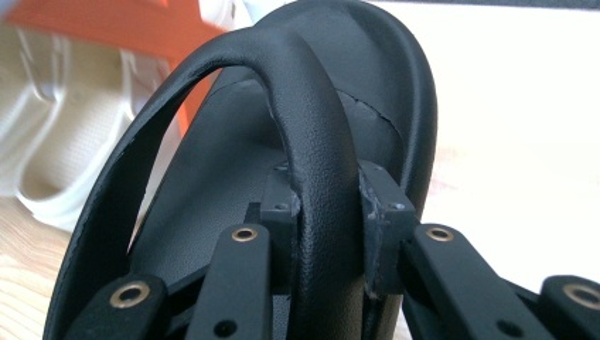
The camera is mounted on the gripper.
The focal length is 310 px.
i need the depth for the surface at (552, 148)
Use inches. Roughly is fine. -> 8 inches
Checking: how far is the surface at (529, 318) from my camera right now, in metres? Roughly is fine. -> 0.05 metres
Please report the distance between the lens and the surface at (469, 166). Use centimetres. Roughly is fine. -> 21 centimetres
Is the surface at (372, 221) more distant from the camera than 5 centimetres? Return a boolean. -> true
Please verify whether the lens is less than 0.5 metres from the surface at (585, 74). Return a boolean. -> true
